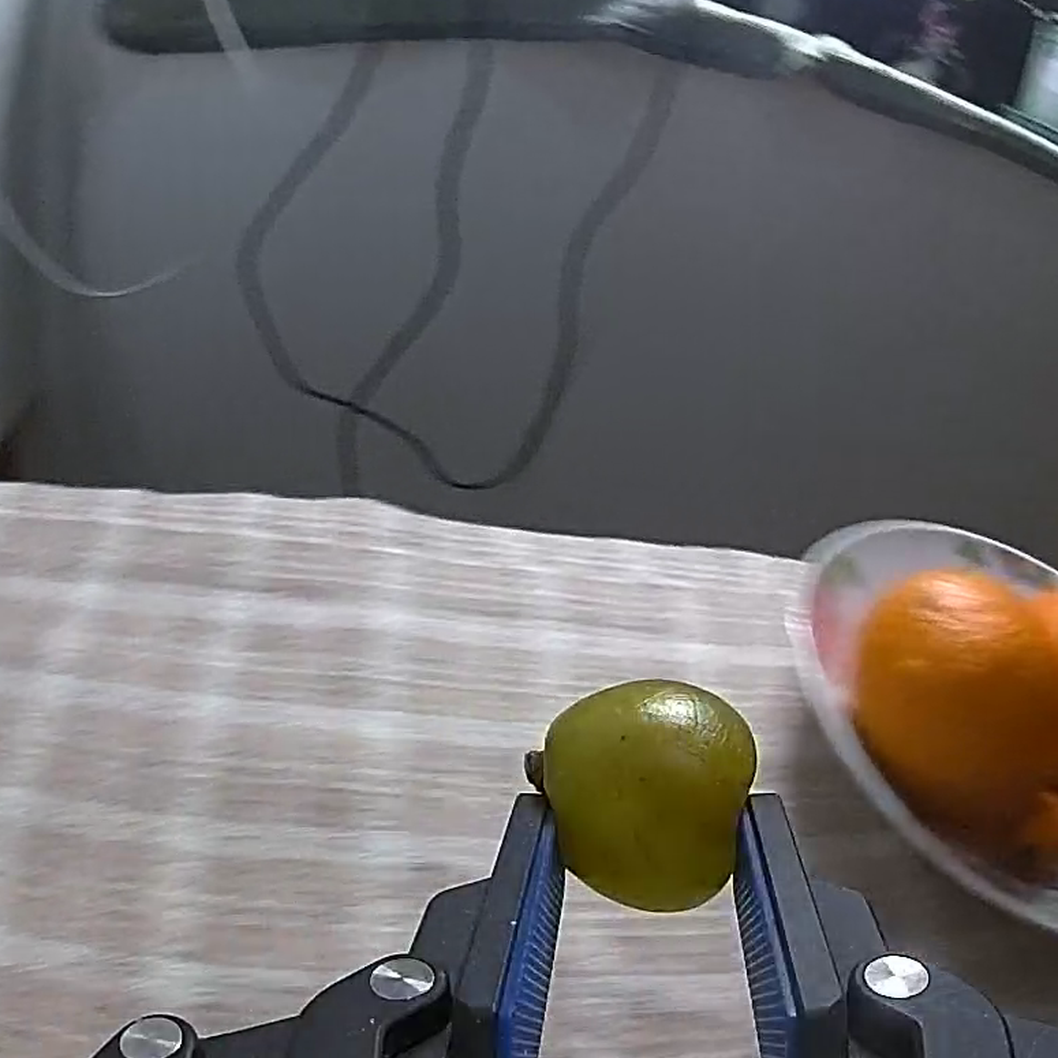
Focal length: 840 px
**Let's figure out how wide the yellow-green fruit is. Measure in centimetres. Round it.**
about 3 centimetres

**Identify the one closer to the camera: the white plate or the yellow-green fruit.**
the yellow-green fruit

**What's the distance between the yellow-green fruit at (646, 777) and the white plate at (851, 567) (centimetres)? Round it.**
about 19 centimetres

